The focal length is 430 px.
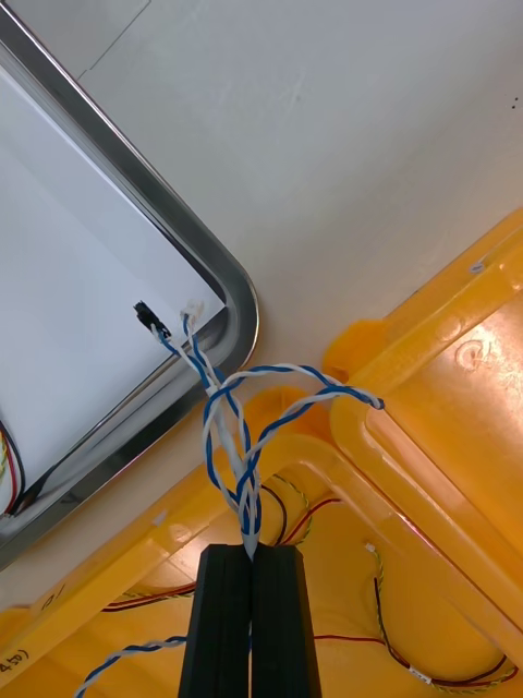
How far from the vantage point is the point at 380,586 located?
29.5 centimetres

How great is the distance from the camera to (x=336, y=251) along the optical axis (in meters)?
0.223

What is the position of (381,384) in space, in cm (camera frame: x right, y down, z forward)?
(5.2, 1.4, 17.3)

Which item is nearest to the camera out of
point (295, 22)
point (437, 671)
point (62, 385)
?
point (295, 22)

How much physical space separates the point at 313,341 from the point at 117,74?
16.1 centimetres

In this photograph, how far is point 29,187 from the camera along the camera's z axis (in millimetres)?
206

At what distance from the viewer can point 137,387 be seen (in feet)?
0.787

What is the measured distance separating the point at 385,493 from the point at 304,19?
21.4cm

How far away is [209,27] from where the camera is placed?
0.620ft

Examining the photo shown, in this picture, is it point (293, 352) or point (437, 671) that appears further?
point (437, 671)

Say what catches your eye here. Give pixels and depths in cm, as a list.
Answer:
- metal tray (232,292): 19.5 cm
- black plug (141,315): 22.7 cm

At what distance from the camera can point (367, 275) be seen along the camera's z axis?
8.95 inches

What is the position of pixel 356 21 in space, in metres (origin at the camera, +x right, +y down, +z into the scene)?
(0.047, -0.146, 0.189)

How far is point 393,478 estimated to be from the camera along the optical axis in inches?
7.49

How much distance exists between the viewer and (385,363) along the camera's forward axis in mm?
170

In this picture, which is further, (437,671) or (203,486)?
(437,671)

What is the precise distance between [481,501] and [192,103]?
28.4cm

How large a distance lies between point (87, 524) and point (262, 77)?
278mm
